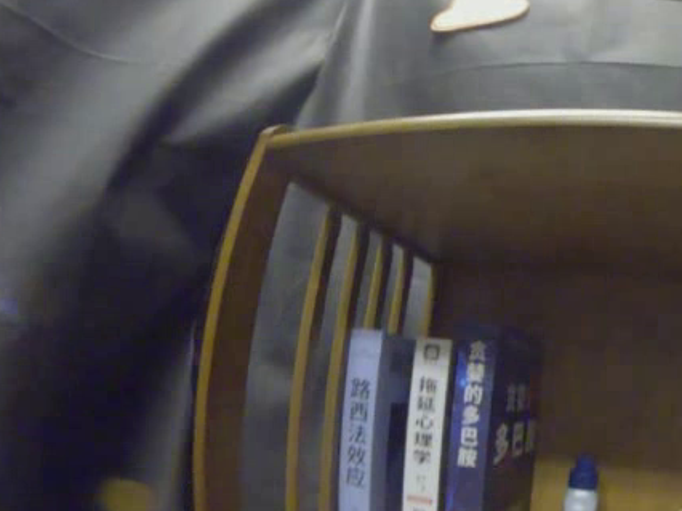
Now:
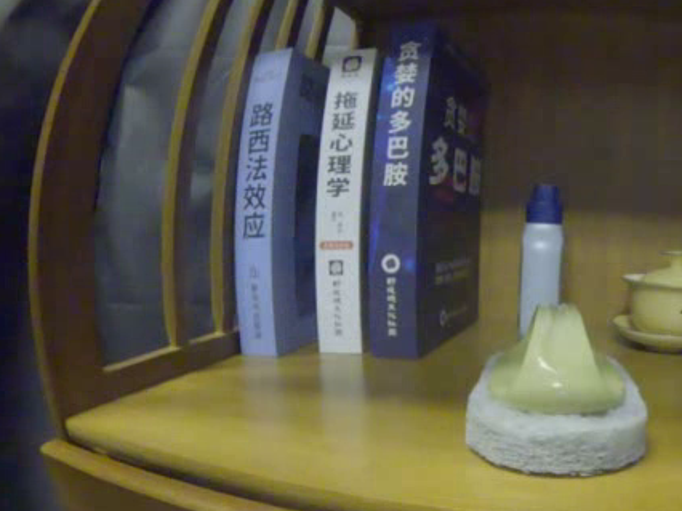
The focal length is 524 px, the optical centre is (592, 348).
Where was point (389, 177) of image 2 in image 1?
[462, 458]
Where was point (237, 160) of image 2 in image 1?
[342, 420]
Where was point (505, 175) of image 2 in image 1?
[554, 427]
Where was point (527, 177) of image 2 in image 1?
[574, 433]
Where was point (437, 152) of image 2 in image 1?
[500, 436]
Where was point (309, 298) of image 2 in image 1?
out of view
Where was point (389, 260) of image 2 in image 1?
out of view
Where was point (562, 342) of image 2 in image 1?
out of view
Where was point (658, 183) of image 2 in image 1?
out of view
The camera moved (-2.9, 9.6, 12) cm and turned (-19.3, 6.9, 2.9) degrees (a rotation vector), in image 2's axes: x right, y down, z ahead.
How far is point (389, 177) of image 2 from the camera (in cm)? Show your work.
In image 1: (462, 458)
Lens distortion: too large to triangulate
Depth ≈ 31.0 cm
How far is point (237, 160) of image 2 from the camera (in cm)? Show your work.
In image 1: (342, 420)
Lens distortion: too large to triangulate
Depth ≈ 27.7 cm
